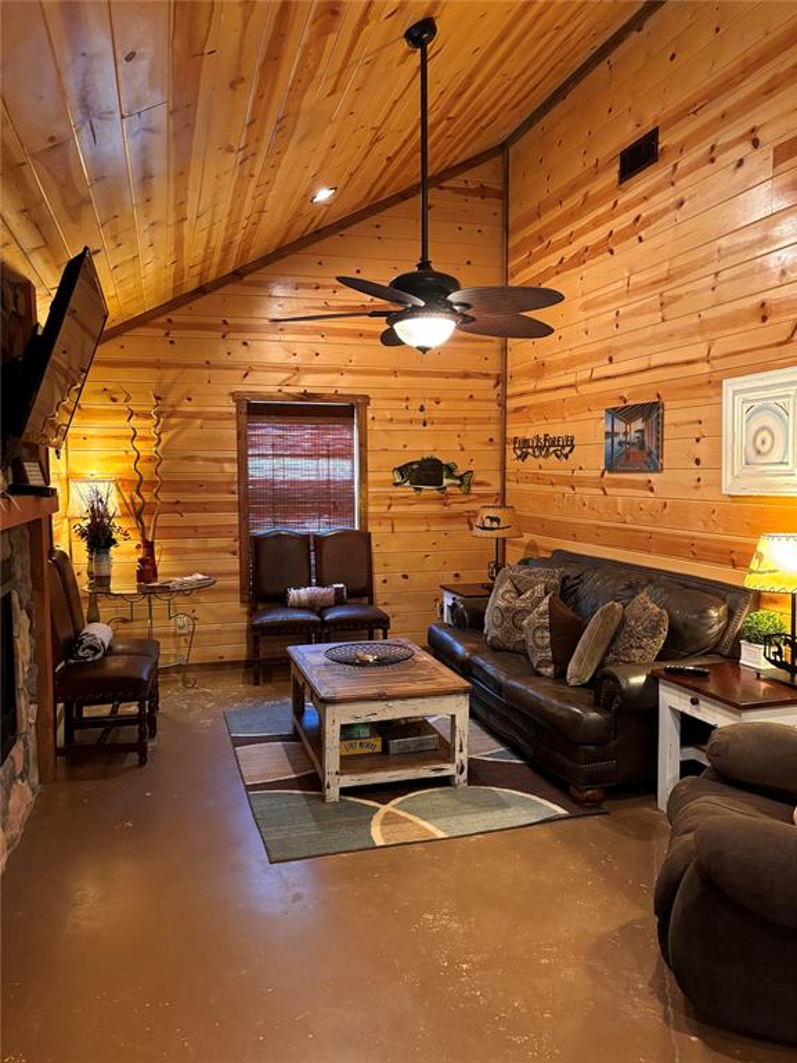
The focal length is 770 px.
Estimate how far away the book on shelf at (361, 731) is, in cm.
372.1
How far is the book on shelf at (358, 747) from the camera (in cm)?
367.2
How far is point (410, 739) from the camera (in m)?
3.78
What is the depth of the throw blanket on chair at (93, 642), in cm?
397.1
